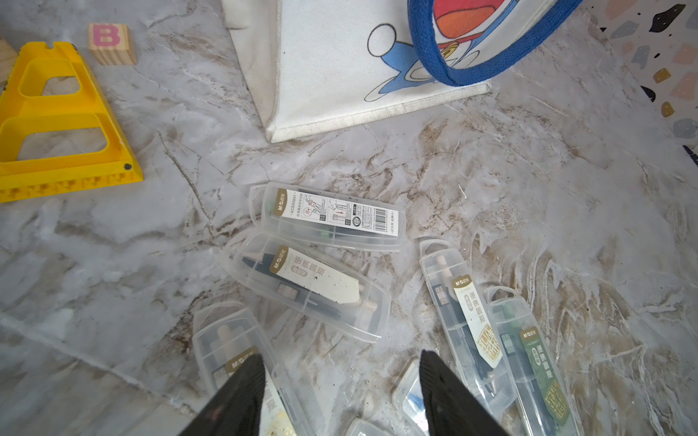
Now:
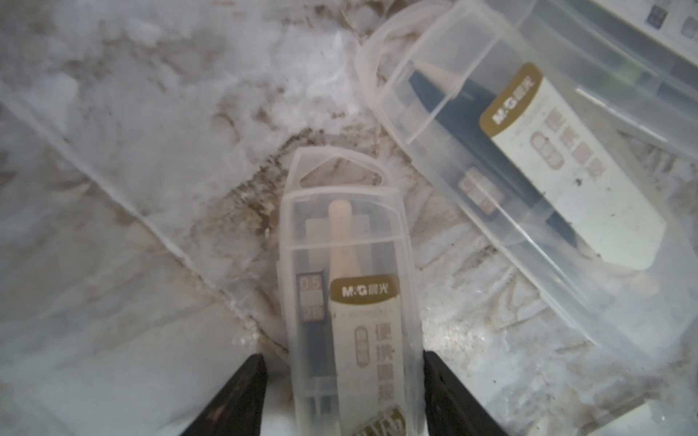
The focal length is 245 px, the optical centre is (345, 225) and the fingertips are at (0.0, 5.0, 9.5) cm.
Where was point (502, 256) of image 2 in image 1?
[312, 317]
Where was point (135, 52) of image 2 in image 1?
[107, 286]
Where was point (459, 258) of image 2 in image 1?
[293, 325]
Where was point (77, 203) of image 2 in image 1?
[67, 376]
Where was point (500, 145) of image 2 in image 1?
[280, 275]
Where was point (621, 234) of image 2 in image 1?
[341, 290]
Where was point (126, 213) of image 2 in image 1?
[100, 370]
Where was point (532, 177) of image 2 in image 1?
[297, 282]
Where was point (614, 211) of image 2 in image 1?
[334, 283]
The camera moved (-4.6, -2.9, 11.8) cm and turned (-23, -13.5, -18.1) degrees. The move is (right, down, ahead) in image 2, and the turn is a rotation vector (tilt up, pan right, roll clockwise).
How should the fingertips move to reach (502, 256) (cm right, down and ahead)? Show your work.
Same point in image 1: (312, 317)
Lens distortion: small
Without the rotation = (312, 317) rotated by (23, 13.5, 18.1) degrees = (360, 211)
Shift in x = 360 - 502 = -142 px
Pixels from centre = 360 - 345 = 15 px
Depth = (focal length * move right - pixels from centre * move ahead) / shift = (245 * (-4.6) - 15 * 11.8) / (-142) = (-1127 - 177) / (-142) = -1304 / (-142) = 9.2 cm
Right of the camera = (x - centre x) * depth / focal length = (502 - 345) * 9.2 / 245 = 5.9 cm
Down from the camera = (y - centre y) * depth / focal length = (256 - 225) * 9.2 / 245 = 1.2 cm
From the fingertips = (right, down, depth) - fingertips = (5.9, 1.2, 9.2) - (0.0, 5.0, 9.5) = (5.9, -3.8, -0.3) cm
Between the fingers? no
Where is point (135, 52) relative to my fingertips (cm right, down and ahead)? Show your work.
Same point in image 1: (107, 286)
Lens distortion: small, but non-square pixels can throw off triangulation
Depth by eye: about 8.3 cm
Right of the camera: about -7.1 cm
Down from the camera: about -5.6 cm
From the fingertips = (right, down, depth) - fingertips = (-7.1, -5.6, 8.3) - (0.0, 5.0, 9.5) = (-7.1, -10.6, -1.2) cm
Between the fingers? no
